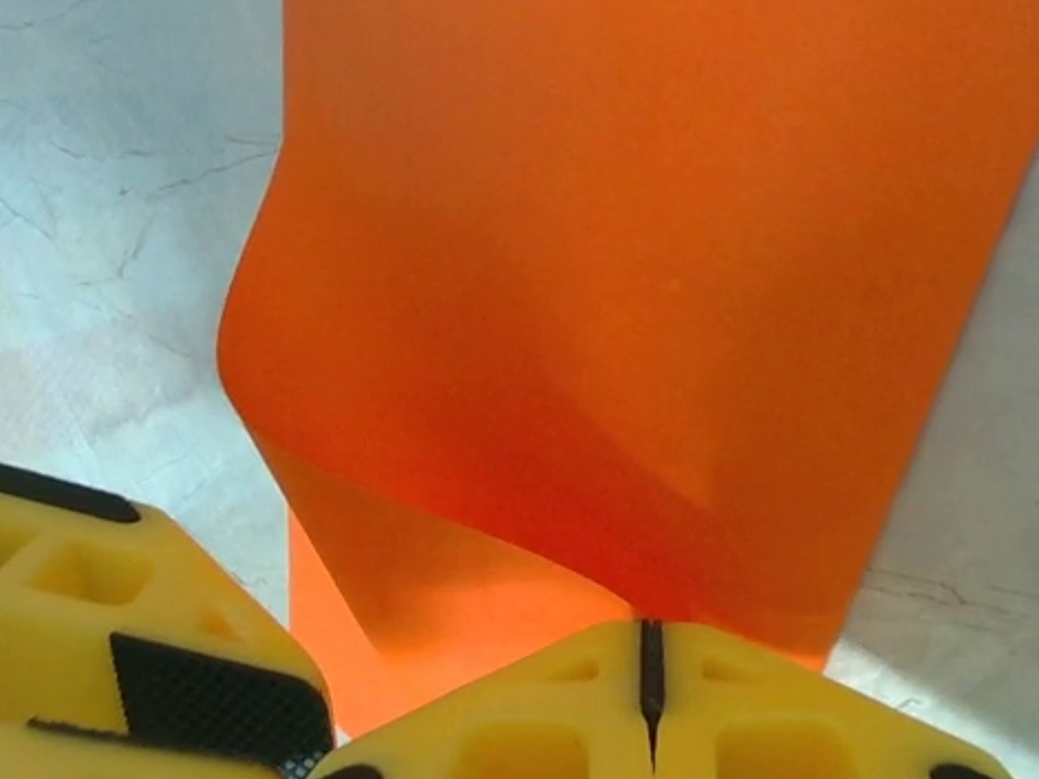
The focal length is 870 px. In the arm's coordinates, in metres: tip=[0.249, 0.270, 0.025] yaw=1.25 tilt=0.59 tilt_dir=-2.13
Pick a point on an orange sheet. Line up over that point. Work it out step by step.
Orange sheet: pixel (673, 98)
Going straight down, the gripper lands at: (719, 603)
Offset right in the image ≈ -0.005 m
Offset up in the image ≈ 0.059 m
Image right, in the arm's axes = (cos(yaw), sin(yaw)) = (cos(1.25), sin(1.25)) = (0.315, 0.949)
Image up, in the arm's axes = (-sin(yaw), cos(yaw)) = (-0.949, 0.315)
Move = offset right · image right + offset up · image up = -0.005 · (0.315, 0.949) + 0.059 · (-0.949, 0.315) = (-0.058, 0.014) m
Target = tip + move = (0.249, 0.270) + (-0.058, 0.014) = (0.191, 0.284) m
Length of the move = √((-0.058)² + 0.014²) = 0.060 m
Already lined up (within 0.02 m)? 0.060 ≥ 0.02, so no
